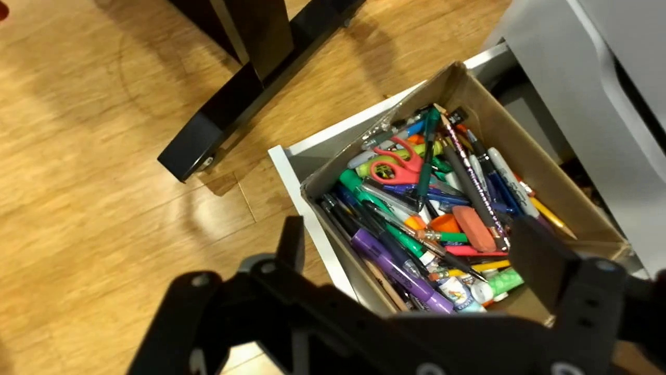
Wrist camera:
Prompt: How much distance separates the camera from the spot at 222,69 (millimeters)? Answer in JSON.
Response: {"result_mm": 999}

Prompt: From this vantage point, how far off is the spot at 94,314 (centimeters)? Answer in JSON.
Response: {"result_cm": 90.6}

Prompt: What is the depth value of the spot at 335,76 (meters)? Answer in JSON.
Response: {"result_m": 0.980}

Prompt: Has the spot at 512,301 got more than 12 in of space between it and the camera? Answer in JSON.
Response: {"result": true}

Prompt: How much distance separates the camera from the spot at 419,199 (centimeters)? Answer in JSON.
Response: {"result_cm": 39.7}

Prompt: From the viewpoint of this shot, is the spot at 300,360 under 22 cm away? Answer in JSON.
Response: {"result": true}

